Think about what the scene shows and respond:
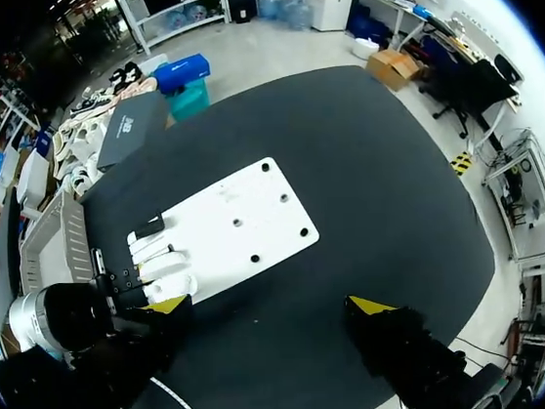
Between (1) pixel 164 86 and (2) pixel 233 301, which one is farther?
(1) pixel 164 86

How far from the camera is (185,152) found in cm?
36.1

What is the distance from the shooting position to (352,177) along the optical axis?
337 millimetres

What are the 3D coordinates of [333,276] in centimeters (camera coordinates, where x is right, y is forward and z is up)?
(9.2, 28.6, -10.7)

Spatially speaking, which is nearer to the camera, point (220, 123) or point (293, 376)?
point (293, 376)

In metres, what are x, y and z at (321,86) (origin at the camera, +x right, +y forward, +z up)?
(0.114, 0.415, 0.278)

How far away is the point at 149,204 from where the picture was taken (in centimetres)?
33.1

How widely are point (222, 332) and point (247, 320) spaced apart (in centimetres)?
4.6

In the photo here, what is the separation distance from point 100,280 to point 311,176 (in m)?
0.33

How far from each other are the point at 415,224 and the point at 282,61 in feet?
6.10

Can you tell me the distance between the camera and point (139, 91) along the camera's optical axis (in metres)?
0.71

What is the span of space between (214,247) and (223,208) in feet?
0.20

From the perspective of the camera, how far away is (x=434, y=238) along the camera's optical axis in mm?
299

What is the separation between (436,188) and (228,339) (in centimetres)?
48.1

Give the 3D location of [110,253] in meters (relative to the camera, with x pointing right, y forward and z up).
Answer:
(-0.317, 0.304, -0.088)

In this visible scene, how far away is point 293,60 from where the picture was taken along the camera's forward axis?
1585mm

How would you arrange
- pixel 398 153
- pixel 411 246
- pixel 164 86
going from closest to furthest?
pixel 411 246 < pixel 398 153 < pixel 164 86

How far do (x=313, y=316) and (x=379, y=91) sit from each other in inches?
20.79

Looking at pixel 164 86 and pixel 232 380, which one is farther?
pixel 164 86

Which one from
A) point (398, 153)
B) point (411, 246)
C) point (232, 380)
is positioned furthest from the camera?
point (398, 153)

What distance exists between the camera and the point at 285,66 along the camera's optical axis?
1.54m

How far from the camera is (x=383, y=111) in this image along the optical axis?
393 mm

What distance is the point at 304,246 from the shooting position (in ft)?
0.97
